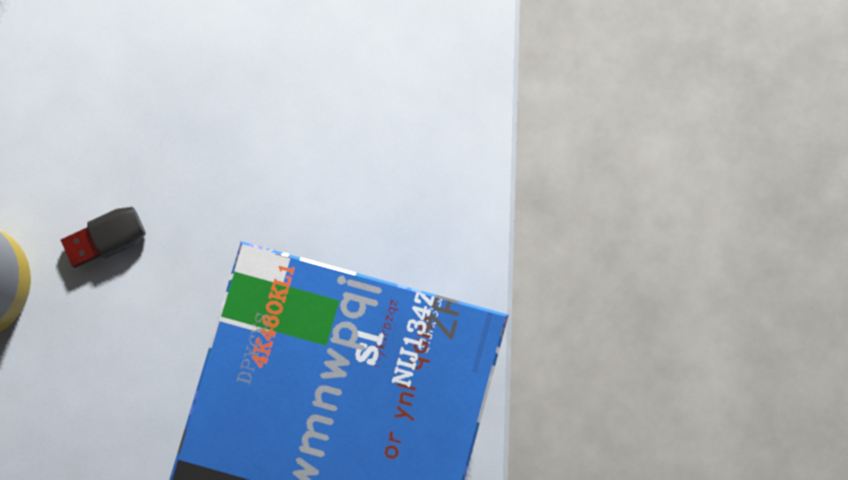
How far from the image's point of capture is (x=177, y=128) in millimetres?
512

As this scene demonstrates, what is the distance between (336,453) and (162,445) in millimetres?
200

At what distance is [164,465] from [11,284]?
0.090 m

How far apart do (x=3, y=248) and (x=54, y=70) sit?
8.2cm

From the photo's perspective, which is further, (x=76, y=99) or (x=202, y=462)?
(x=76, y=99)

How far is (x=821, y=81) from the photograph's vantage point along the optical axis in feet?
3.863

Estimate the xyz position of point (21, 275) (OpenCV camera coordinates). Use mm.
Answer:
(-155, 14, 492)

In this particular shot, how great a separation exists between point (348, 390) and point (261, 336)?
0.025 meters

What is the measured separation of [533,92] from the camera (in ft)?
3.860

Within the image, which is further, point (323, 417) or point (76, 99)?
point (76, 99)

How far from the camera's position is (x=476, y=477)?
1.614 feet

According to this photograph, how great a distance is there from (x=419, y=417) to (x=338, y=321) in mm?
31

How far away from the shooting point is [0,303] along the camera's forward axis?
0.476 meters

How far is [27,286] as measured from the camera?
1.639 feet

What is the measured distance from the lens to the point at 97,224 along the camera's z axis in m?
0.497

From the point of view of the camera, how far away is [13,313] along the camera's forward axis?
0.495 m

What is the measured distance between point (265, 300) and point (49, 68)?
0.243m

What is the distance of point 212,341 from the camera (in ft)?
1.038

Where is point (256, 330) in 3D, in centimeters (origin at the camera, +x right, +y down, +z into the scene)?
(-4.1, 2.2, 31.7)

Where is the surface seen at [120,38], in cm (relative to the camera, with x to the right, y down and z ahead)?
(-12.3, -8.2, 51.8)

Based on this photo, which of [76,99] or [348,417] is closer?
[348,417]
